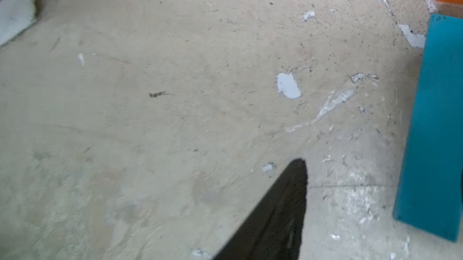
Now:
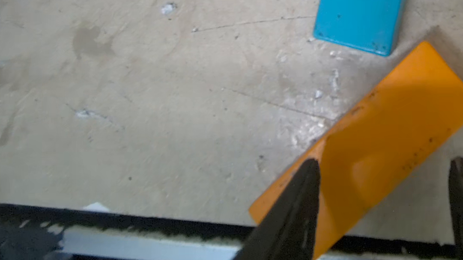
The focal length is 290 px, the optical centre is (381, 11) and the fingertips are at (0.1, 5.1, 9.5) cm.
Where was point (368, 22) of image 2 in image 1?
[440, 210]
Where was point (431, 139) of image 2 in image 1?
out of view
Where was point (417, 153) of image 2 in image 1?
out of view
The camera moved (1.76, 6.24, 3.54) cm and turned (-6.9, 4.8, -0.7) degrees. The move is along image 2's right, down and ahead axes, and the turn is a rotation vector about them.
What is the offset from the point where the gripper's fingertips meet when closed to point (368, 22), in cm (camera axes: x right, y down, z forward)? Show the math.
Same point in image 1: (440, 210)
Lens distortion: small, but non-square pixels can throw off triangulation
Estimated depth ≈ 10.3 cm
Right of the camera = (x − centre x) × depth / focal length = (368 − 381) × 10.3 / 290 = -0.5 cm
Down from the camera = (y − centre y) × depth / focal length = (22 − 11) × 10.3 / 290 = 0.4 cm
From the fingertips = (right, down, depth) − fingertips = (-0.5, 0.4, 10.3) − (0.1, 5.1, 9.5) = (-0.6, -4.7, 0.8) cm
Is that point where the fingertips would close? no
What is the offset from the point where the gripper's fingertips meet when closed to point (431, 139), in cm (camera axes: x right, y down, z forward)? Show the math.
Same point in image 1: out of view, so can't triangulate
Estimated depth ≈ 10.3 cm
Right of the camera ≈ 1.8 cm
Down from the camera ≈ 4.3 cm
From the fingertips = (right, down, depth) − fingertips = (1.8, 4.3, 10.3) − (0.1, 5.1, 9.5) = (1.7, -0.8, 0.8) cm
Is that point where the fingertips would close? maybe
